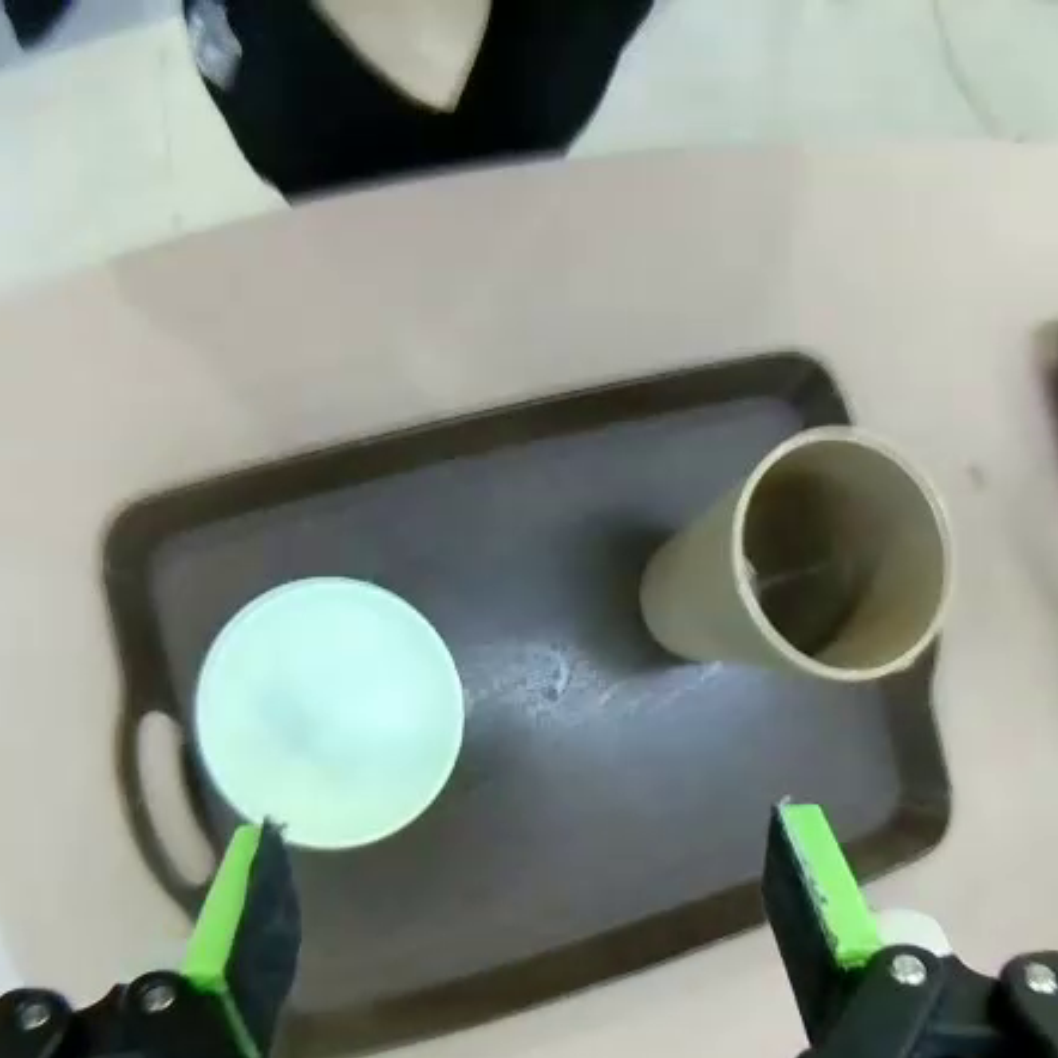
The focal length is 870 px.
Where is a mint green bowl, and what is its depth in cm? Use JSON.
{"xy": [329, 700], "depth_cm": 37.0}
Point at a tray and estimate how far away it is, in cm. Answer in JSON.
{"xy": [590, 848], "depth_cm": 42.4}
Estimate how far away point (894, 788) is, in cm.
46.2
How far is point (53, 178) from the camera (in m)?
1.209
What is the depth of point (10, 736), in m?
0.376
